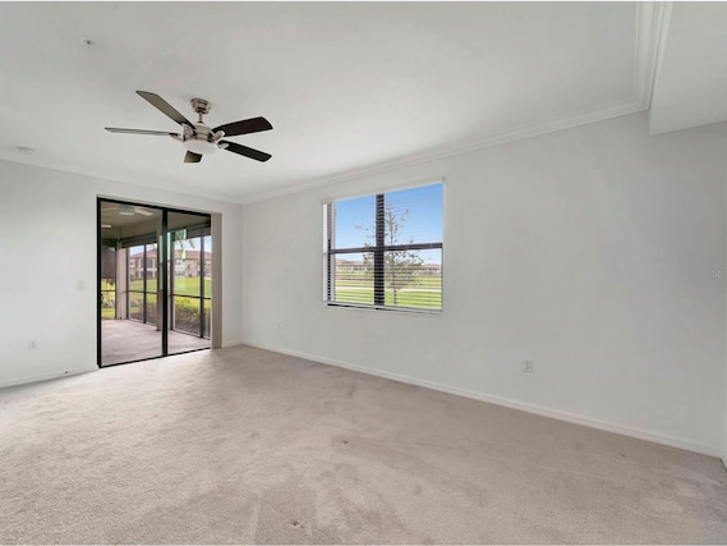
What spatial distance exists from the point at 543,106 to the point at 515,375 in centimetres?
226

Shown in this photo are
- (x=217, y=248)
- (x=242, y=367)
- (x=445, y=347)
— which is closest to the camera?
(x=445, y=347)

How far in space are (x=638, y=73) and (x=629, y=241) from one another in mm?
1145

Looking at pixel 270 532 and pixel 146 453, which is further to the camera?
pixel 146 453

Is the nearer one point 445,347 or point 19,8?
point 19,8

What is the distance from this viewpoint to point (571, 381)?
2.95m

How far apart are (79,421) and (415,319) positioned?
3.18 meters

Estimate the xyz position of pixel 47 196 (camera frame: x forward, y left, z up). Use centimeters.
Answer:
(384, 365, 88)

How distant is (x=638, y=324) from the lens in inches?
106

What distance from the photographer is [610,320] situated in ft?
9.18

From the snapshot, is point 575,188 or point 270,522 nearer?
point 270,522

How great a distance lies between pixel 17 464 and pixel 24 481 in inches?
10.6

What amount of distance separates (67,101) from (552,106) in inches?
144

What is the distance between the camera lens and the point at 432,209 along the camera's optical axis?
385 centimetres

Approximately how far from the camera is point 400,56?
208 centimetres

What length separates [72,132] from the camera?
3.04 meters

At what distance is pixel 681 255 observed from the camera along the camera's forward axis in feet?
8.35

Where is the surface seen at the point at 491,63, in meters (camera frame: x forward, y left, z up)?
(2.16, -0.78, 1.28)

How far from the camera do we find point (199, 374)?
13.5 feet

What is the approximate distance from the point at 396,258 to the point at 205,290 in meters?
3.42

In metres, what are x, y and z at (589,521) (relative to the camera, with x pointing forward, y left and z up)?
(1.77, -1.12, -1.23)

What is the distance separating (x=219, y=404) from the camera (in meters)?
3.15

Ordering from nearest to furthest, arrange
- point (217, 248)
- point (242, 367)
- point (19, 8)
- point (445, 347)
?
point (19, 8), point (445, 347), point (242, 367), point (217, 248)
